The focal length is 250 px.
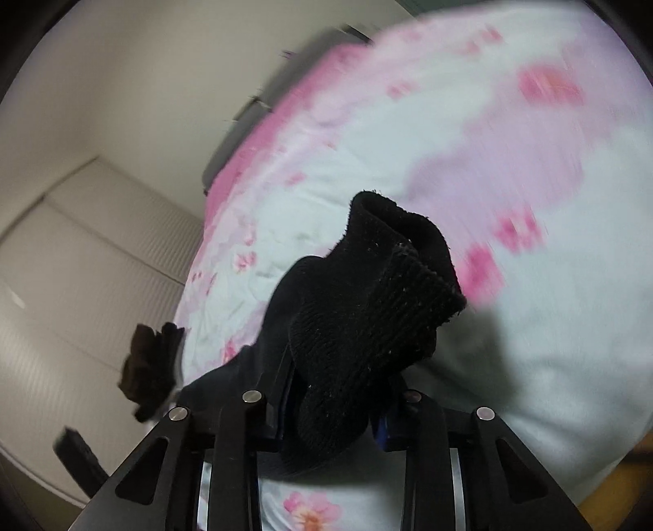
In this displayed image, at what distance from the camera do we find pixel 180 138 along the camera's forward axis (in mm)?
1827

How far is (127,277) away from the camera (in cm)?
143.6

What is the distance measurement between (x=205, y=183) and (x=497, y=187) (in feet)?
7.728

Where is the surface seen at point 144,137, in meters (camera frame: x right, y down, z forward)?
(-1.874, -1.451, 1.697)

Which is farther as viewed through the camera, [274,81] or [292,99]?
[274,81]

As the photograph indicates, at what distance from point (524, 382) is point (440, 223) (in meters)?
0.147

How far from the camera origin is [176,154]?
75.83 inches

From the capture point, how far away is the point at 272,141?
109.5cm

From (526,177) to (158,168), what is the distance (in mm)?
2874

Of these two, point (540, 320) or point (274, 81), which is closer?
point (540, 320)

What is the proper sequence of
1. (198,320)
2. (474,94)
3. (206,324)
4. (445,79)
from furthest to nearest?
1. (198,320)
2. (206,324)
3. (445,79)
4. (474,94)

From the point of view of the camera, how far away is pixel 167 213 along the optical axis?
2118 millimetres

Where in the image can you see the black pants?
(367, 319)

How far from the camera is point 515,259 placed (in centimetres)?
13.0

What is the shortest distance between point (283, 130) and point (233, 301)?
0.824m

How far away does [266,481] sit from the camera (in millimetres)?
172

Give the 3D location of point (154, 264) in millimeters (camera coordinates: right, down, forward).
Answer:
(-1456, -136, 1703)

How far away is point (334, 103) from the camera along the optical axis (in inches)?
20.29
